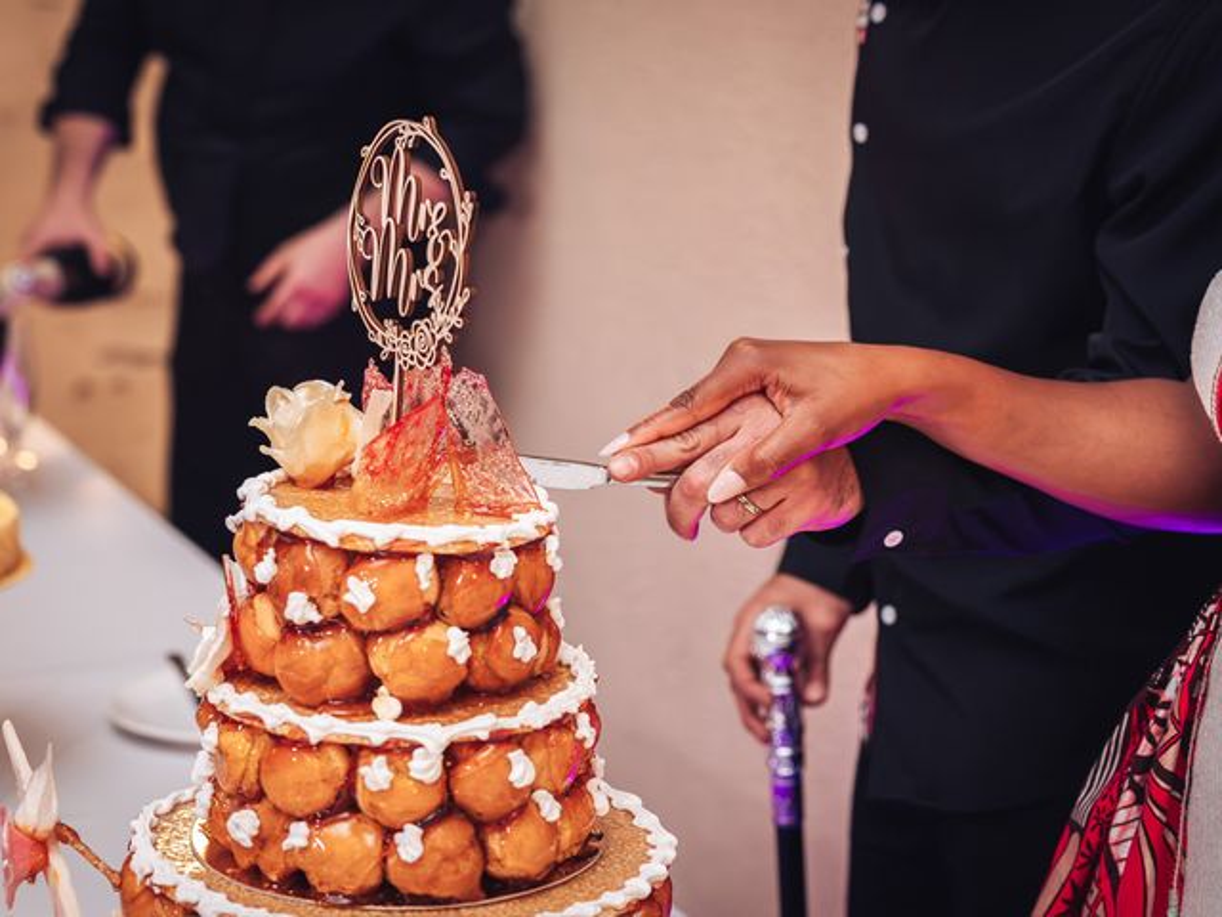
> Let me know whether the white plate is farther from the camera than 0.85 metres.
yes
> i need the depth for the wooden cake topper @ (409, 247)
I need it in metres. Round it. Reply in plain English.
Looks like 1.5 metres.
> Relative to the camera, is the spot at pixel (701, 761) farther off than the spot at pixel (688, 432)?
yes
> how far is it the white plate @ (157, 709) to the cake knife @ (583, 474)
I need it in metres. Round it. Reply in plain English.
My estimate is 0.6 metres.
> Depth to the cake knife @ (583, 474), please. I need it in metres. Round it. Reply in plain English.
Estimated at 1.5 metres.
